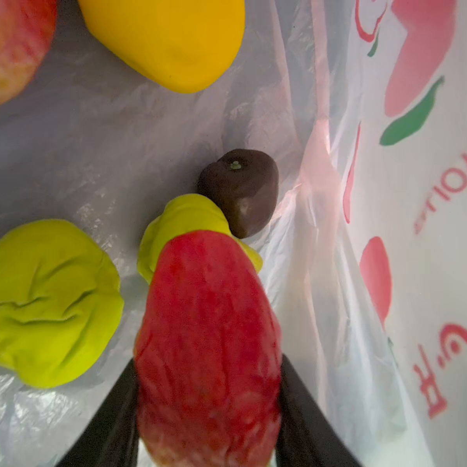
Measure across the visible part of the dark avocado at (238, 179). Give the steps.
True size ≈ 5.4 cm
Edges: (220, 158), (271, 218)
Size in the image = sqrt((271 - 220)^2 + (218 - 158)^2) = 79 px
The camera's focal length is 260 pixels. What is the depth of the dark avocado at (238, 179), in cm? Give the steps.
Distance from the camera = focal length * true size / size in the image = 260 * 5.4 / 79 = 17.8 cm
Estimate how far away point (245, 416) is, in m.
0.07
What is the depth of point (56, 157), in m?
0.13
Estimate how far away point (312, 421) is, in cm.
6.5
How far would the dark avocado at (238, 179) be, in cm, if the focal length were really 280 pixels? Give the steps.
Distance from the camera = focal length * true size / size in the image = 280 * 5.4 / 79 = 19.1 cm
